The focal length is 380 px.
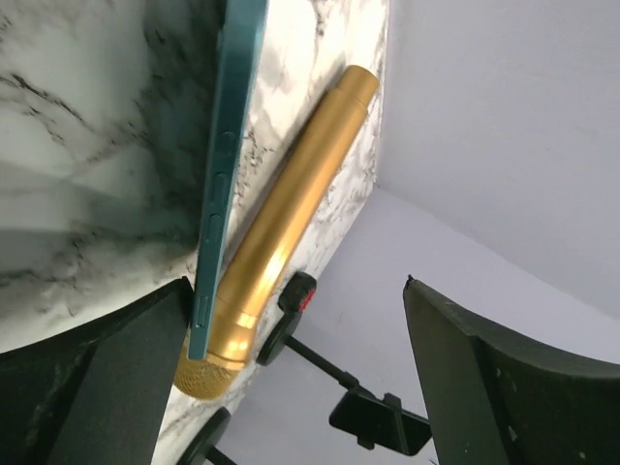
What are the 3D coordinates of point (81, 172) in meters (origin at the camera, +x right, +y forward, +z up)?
(-0.069, 0.113, 0.019)

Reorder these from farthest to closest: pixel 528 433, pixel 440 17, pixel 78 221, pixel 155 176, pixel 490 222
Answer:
pixel 490 222
pixel 440 17
pixel 155 176
pixel 78 221
pixel 528 433

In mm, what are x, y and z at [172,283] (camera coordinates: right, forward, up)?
(-49, 132, -16)

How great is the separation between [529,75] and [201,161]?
0.802 feet

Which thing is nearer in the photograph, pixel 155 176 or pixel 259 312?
pixel 155 176

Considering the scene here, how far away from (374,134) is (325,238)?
0.536ft

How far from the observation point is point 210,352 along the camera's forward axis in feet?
0.743

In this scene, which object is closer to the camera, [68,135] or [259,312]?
[68,135]

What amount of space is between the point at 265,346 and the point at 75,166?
1.635ft

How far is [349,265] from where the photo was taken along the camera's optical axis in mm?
742

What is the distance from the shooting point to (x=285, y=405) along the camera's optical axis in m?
0.725

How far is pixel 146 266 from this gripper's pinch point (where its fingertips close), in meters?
0.074

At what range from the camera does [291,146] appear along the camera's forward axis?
245mm

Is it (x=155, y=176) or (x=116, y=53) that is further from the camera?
(x=155, y=176)

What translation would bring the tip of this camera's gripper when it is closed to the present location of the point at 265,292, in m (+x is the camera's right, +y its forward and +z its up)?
(-0.023, 0.093, -0.016)

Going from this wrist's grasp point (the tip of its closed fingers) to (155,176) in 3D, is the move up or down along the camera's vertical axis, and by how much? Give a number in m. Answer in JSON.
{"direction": "up", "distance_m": 0.042}

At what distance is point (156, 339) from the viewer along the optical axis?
0.113m

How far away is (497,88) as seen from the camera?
11.92 inches

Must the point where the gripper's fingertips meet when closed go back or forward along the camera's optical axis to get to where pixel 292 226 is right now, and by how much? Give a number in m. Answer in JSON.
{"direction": "forward", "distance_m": 0.091}

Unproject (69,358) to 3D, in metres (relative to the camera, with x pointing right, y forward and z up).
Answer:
(-0.048, 0.074, -0.024)

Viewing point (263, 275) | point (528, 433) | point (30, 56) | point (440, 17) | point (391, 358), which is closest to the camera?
point (528, 433)

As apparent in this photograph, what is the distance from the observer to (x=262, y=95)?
0.181 meters

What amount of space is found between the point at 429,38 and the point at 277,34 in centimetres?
18.1

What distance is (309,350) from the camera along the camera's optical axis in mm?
616

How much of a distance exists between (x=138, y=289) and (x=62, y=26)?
0.389ft

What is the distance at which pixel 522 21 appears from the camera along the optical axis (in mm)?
235

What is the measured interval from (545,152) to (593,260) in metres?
0.239
